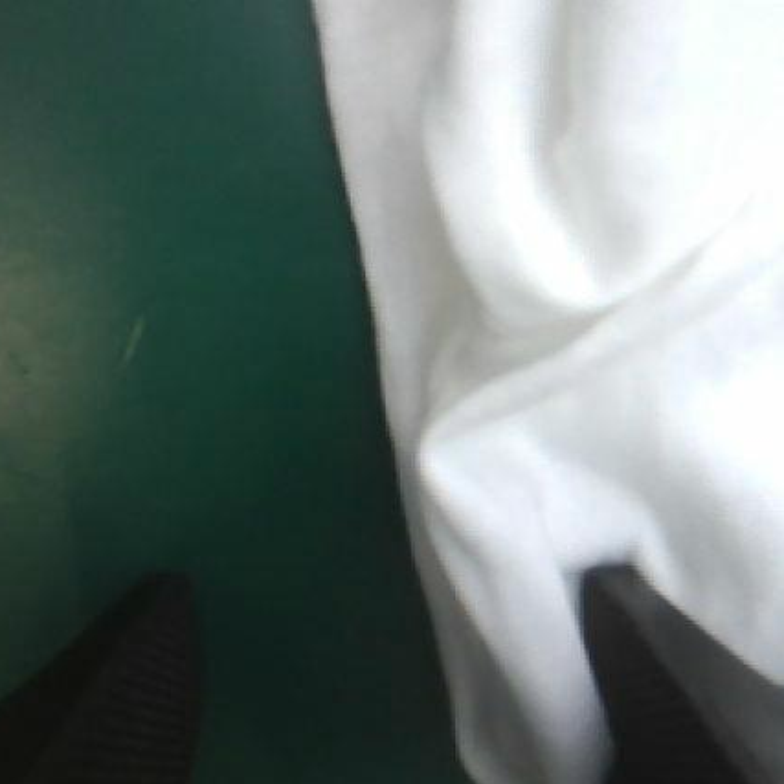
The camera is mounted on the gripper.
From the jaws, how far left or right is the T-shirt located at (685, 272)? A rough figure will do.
Should be 3 cm right.
